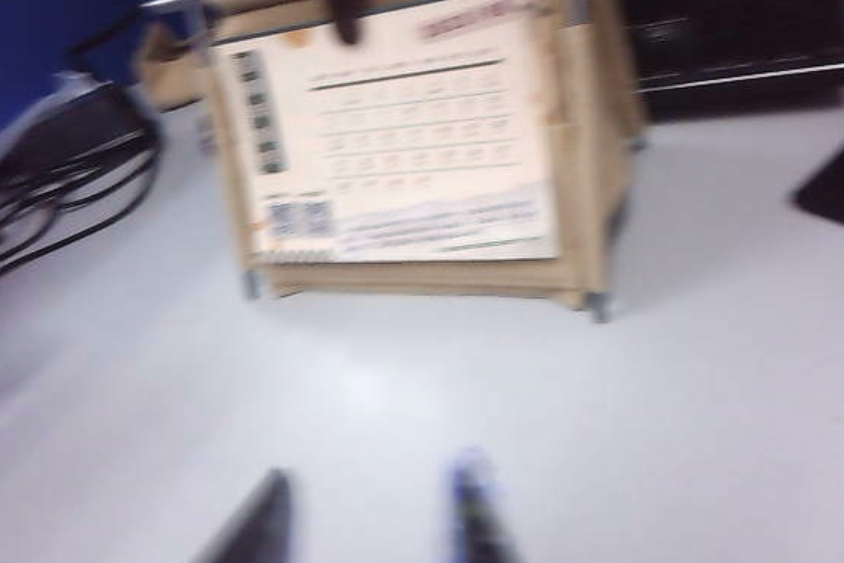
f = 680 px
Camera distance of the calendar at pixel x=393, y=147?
31.1 cm.
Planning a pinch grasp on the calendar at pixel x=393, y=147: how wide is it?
11.3 cm.
